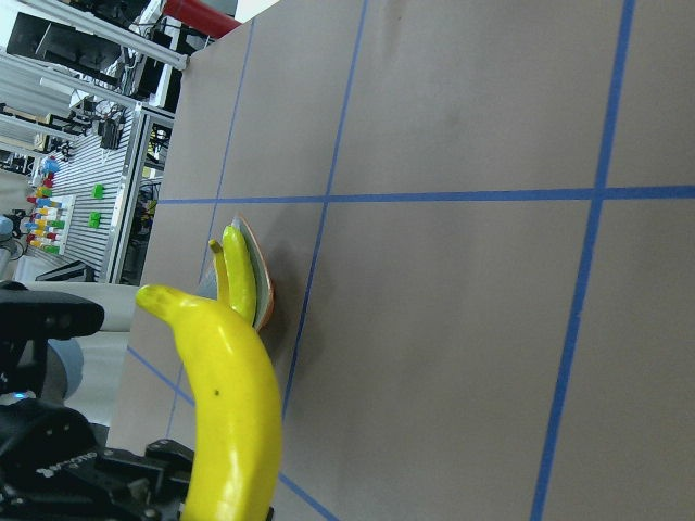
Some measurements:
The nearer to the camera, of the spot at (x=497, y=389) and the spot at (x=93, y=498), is the spot at (x=93, y=498).
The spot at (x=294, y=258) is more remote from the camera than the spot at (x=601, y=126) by 0.346 meters.
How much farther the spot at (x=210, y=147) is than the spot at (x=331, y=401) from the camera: 0.484 meters.
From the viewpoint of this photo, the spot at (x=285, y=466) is 0.711 meters away.
